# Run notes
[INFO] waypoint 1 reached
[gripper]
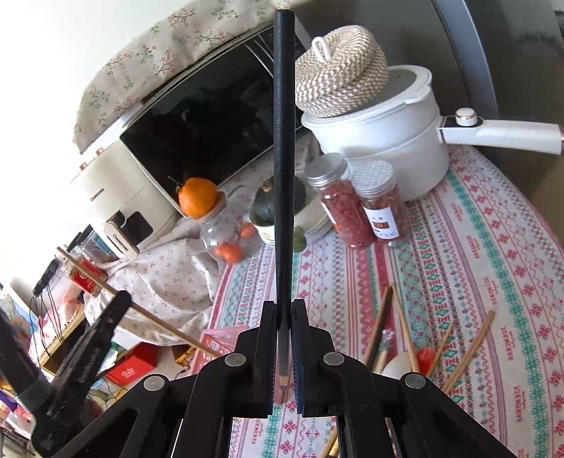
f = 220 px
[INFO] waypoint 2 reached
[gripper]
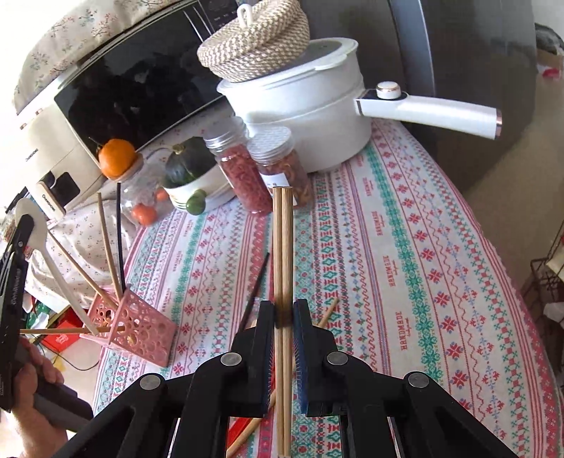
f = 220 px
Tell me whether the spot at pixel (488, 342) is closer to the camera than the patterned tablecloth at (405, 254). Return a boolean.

true

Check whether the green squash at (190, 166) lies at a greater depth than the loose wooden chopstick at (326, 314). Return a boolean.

true

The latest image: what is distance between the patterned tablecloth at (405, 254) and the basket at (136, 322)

The segment joining the patterned tablecloth at (405, 254) and the basket at (136, 322) has a length of 32.5 cm.

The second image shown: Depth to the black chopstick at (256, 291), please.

Judging by eye, the black chopstick at (256, 291) is 31.6 cm from the camera.

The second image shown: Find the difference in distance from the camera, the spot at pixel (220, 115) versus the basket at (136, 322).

The depth of the spot at pixel (220, 115) minus the depth of the basket at (136, 322) comes out to 31.7 cm.

